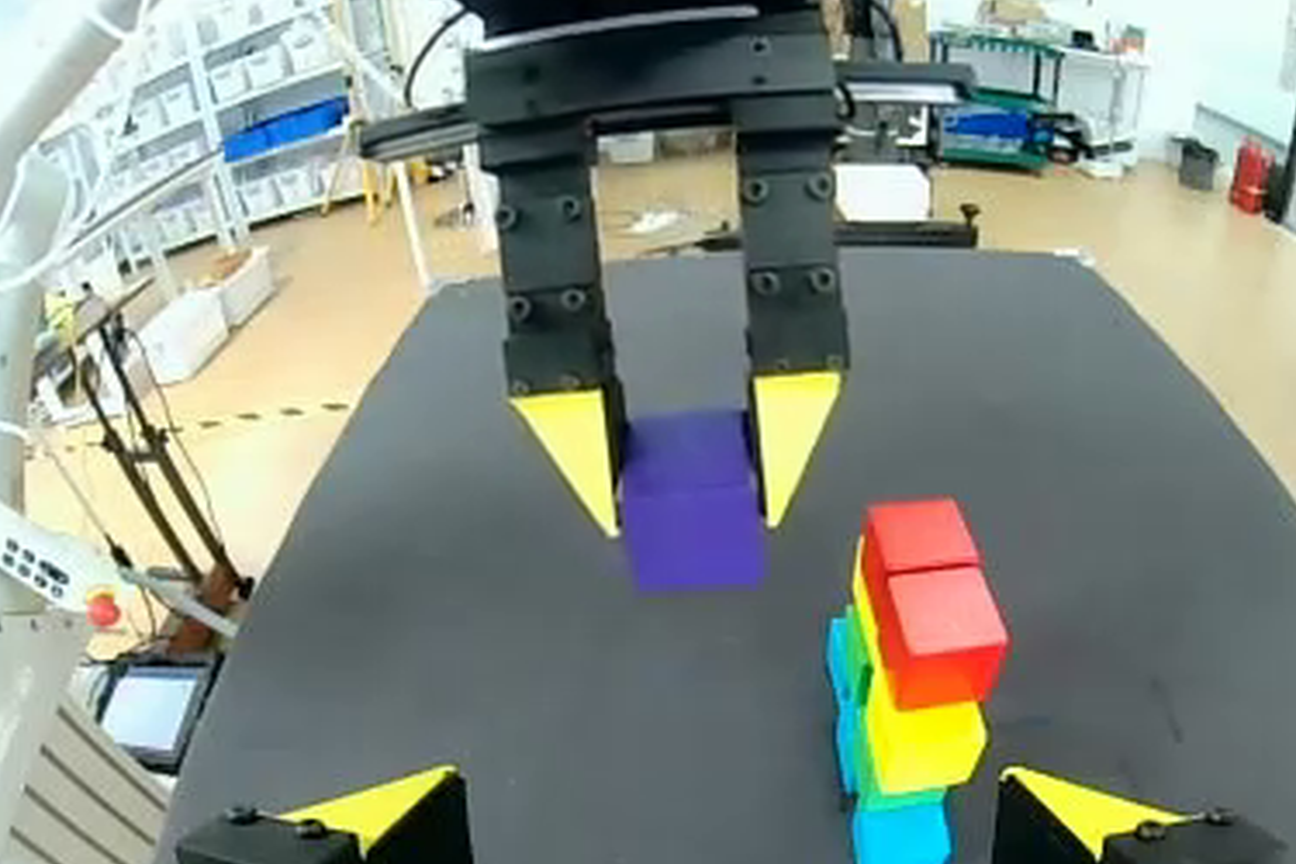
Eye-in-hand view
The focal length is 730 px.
- Which direction, left or right from the camera's perspective, does the red cube at pixel [938, 616] travel if someone pushes it directly toward the purple cube at pixel [692, 530]?
- Left
- After releasing the red cube at pixel [938, 616], which way in the camera image should the wrist move to get to the purple cube at pixel [692, 530], right or left?
- Left
